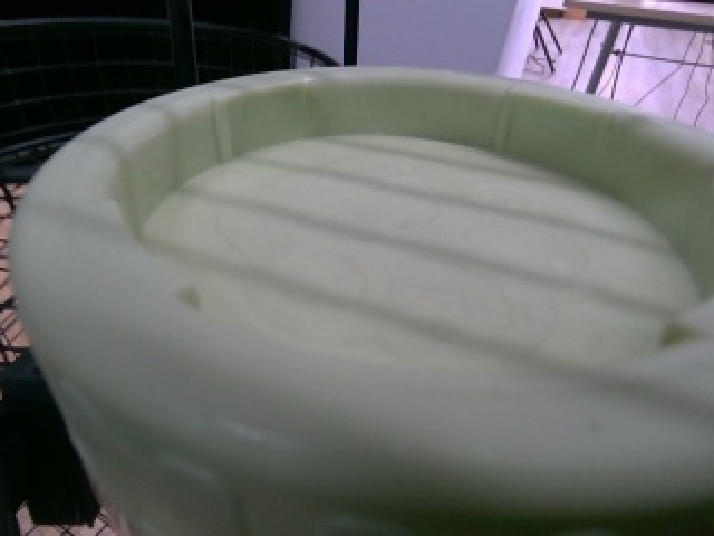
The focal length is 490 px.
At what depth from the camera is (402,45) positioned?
4.977ft

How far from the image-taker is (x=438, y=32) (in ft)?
4.846

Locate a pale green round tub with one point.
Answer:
(389, 302)

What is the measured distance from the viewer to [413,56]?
152.7 centimetres

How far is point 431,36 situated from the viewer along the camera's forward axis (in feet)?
4.874

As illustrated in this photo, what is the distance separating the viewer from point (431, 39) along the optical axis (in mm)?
1491
